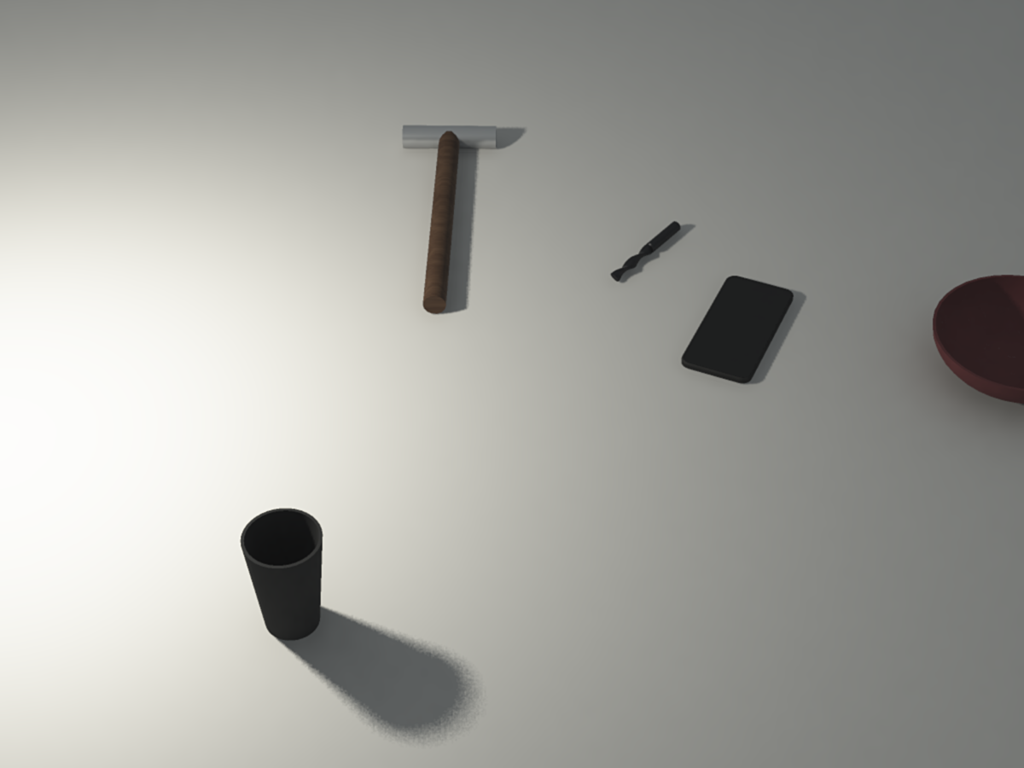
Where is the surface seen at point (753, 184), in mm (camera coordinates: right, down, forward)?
(278, -230, 2176)

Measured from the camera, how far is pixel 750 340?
6.439 feet

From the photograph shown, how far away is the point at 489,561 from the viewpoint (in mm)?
1750

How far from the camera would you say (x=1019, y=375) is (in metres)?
1.925

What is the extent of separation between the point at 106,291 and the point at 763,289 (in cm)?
71.0

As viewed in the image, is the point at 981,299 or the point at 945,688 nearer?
the point at 945,688

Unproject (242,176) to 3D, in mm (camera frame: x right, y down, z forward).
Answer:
(-314, -242, 2198)

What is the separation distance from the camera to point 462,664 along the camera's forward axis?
166.1cm

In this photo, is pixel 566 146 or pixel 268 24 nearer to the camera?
pixel 566 146

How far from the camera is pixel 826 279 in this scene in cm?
204.8

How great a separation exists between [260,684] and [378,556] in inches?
6.97

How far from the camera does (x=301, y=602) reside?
5.401 ft

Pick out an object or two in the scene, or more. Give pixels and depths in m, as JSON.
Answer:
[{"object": "hammer", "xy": [444, 196], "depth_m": 2.123}, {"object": "phone", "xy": [737, 329], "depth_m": 1.976}]

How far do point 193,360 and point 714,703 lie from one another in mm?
677

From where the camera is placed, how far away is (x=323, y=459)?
185.1 centimetres

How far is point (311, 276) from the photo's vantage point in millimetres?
2062

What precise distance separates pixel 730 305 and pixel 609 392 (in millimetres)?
183

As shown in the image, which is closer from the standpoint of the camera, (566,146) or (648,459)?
(648,459)
